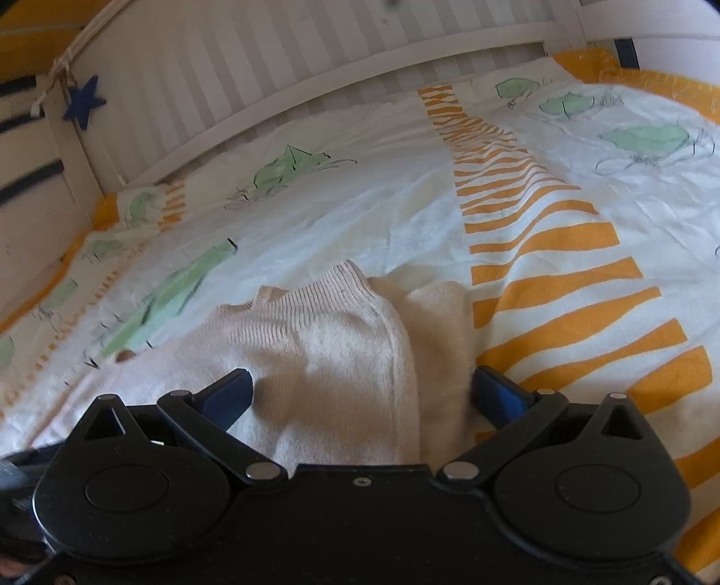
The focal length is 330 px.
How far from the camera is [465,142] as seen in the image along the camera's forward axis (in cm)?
45.9

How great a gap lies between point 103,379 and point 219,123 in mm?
961

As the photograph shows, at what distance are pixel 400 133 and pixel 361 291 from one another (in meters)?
0.61

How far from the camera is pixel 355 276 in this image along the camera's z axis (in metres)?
0.20

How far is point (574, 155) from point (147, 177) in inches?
51.35

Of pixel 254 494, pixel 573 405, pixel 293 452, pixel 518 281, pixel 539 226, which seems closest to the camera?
pixel 254 494

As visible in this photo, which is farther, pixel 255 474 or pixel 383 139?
pixel 383 139

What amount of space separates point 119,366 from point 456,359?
29.6 cm

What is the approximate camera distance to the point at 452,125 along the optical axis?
1.970ft

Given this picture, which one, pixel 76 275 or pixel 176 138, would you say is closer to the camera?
pixel 76 275

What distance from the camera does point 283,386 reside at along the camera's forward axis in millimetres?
142

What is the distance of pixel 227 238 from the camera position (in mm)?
456

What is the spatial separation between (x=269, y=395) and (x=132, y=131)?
1.38m

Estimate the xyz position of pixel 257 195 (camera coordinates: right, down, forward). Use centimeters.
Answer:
(-24.4, -23.2, 71.2)

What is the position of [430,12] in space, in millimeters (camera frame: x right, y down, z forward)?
(200, -859, 722)

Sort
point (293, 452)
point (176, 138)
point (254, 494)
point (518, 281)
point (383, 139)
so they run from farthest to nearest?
point (176, 138) → point (383, 139) → point (518, 281) → point (293, 452) → point (254, 494)

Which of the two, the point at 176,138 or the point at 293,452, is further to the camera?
the point at 176,138

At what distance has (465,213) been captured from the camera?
0.831 feet

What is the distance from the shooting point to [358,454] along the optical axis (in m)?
0.10

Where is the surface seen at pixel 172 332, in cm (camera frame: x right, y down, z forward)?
(-17.7, 3.3, 27.1)

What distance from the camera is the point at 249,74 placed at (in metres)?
0.87

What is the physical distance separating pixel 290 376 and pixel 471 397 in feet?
0.26

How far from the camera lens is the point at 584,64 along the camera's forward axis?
0.55m
